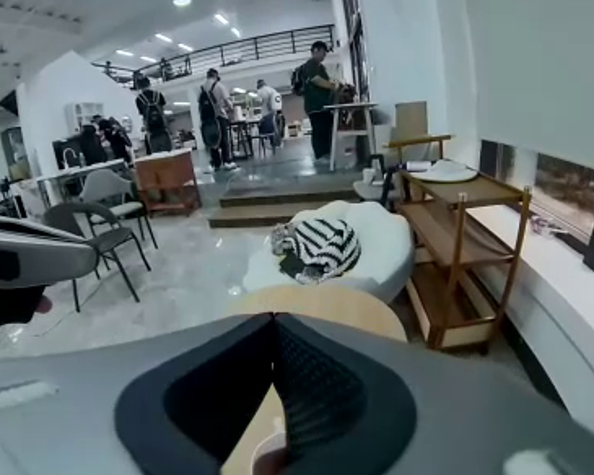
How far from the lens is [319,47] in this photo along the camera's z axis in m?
2.44

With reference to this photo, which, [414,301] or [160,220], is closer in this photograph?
[414,301]

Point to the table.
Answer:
(321, 313)

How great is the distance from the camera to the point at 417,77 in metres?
1.50

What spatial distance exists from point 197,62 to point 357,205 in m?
4.38

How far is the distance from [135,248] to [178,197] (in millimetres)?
900

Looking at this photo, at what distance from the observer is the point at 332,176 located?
2610 millimetres

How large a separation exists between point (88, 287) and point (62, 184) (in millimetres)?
2642

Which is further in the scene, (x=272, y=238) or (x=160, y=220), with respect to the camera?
(x=160, y=220)

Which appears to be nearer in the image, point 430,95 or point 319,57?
point 430,95

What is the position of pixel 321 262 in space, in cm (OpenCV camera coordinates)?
(11.7, 12.2, 119.5)

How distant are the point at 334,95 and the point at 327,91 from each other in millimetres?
89

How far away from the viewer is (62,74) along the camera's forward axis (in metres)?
2.56

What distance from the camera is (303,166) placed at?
3110 mm

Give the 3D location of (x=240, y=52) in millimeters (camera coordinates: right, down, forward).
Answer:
(-1032, -3419, 3700)

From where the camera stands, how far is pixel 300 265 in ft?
4.20

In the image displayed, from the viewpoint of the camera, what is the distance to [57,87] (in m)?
2.57

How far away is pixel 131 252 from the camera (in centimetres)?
195.4
